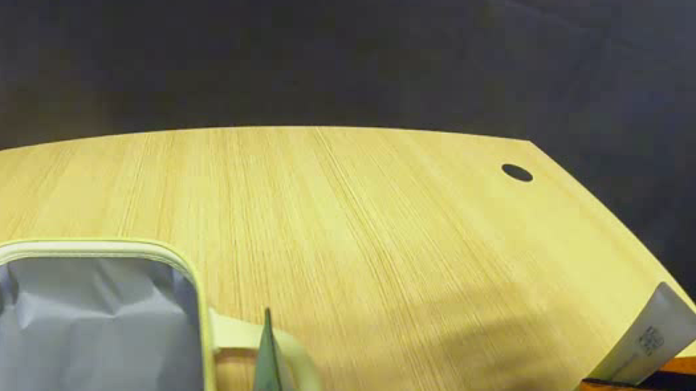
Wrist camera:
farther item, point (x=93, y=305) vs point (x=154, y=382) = Point (x=93, y=305).
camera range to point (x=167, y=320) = 11.5 inches.
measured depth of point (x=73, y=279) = 10.7 inches.
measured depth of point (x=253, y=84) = 23.3 inches.
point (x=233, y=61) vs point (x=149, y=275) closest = Point (x=149, y=275).
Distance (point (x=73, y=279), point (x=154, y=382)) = 4.5 inches.
